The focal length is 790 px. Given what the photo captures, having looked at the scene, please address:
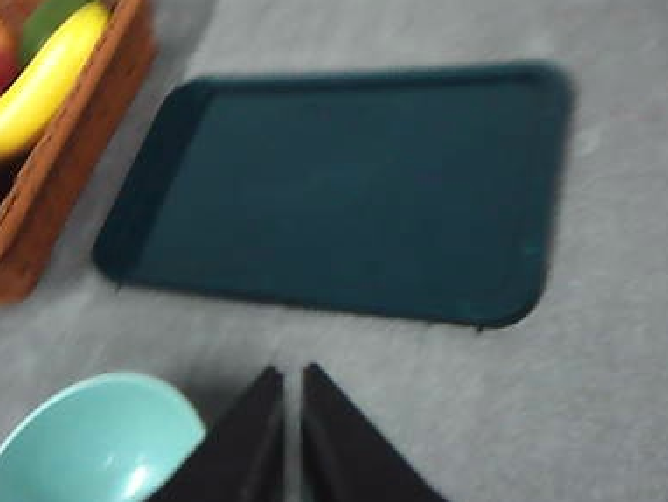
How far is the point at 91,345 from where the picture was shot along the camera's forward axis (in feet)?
1.465

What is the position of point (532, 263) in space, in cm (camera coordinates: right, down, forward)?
(9.2, 0.5, 37.5)

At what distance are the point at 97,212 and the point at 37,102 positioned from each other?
0.085 m

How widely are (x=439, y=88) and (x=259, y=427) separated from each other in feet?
1.261

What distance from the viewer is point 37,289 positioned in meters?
0.485

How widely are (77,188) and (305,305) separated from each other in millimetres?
199

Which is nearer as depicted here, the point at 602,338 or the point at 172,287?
the point at 602,338

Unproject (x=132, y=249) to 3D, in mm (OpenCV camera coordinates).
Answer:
(-122, -1, 472)

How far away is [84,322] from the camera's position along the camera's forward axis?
457 millimetres

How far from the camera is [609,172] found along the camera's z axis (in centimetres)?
39.6

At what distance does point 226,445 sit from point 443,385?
0.280 m

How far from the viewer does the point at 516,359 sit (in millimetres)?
362

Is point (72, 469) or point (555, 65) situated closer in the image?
point (72, 469)

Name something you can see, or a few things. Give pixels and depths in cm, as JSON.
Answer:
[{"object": "teal bowl", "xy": [56, 483], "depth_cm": 37.9}]

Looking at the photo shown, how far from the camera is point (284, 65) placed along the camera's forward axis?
1.708 ft

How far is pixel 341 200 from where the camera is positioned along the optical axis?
43.9 centimetres

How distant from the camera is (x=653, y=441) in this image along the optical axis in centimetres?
32.6

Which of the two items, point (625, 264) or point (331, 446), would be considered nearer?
point (331, 446)
